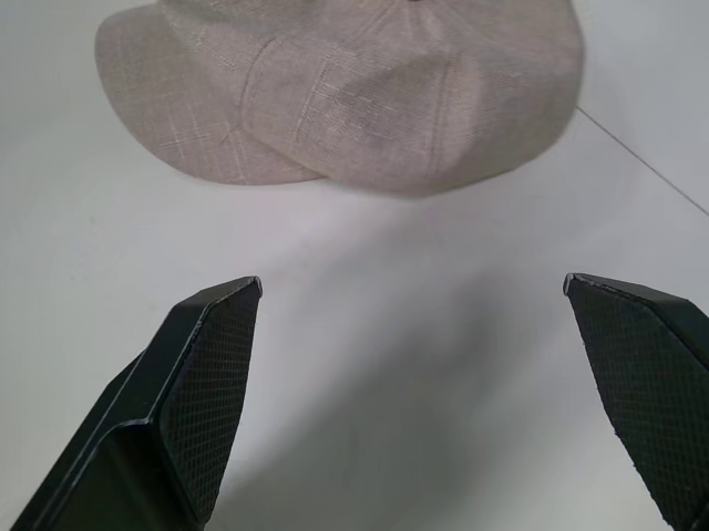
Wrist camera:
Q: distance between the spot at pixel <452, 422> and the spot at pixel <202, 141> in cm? 17.9
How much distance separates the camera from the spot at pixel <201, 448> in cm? 6.7
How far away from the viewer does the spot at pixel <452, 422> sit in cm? 18.7
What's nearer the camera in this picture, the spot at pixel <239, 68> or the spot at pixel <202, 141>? spot at pixel <239, 68>
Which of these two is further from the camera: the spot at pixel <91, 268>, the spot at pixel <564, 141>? spot at pixel <564, 141>
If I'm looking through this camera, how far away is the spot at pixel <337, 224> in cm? 21.0
